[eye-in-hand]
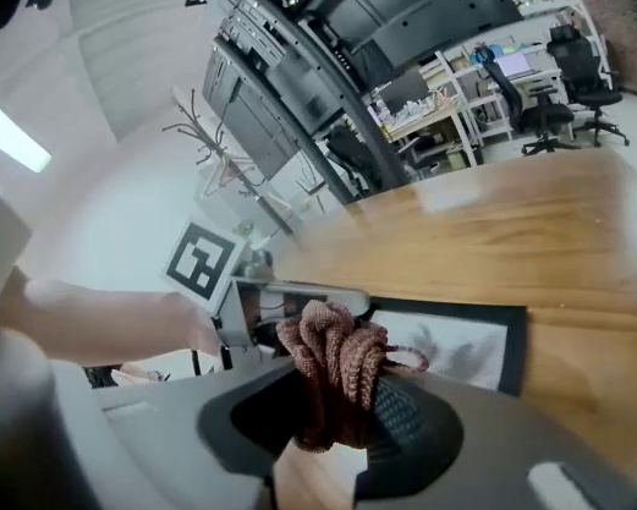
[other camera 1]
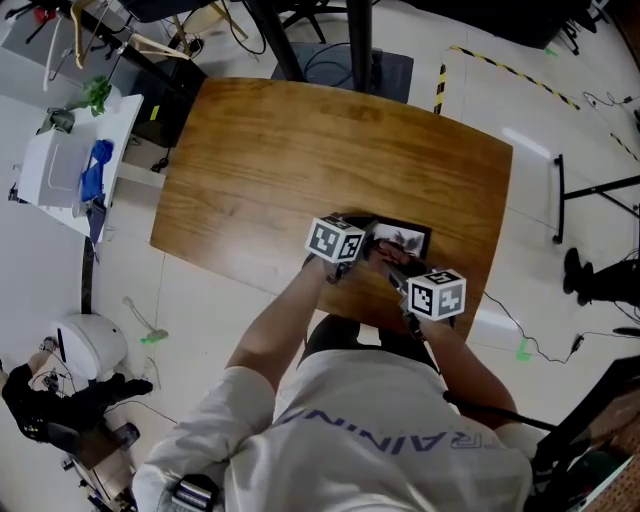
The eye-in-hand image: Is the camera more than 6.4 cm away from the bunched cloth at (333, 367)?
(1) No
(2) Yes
2
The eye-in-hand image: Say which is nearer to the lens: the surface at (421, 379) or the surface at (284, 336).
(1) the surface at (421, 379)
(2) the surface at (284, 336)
1
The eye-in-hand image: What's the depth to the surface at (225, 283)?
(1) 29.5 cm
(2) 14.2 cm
2
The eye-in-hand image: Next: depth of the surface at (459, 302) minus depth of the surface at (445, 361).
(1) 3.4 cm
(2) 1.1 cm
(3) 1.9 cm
1
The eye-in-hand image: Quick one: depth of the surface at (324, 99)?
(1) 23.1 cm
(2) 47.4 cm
2
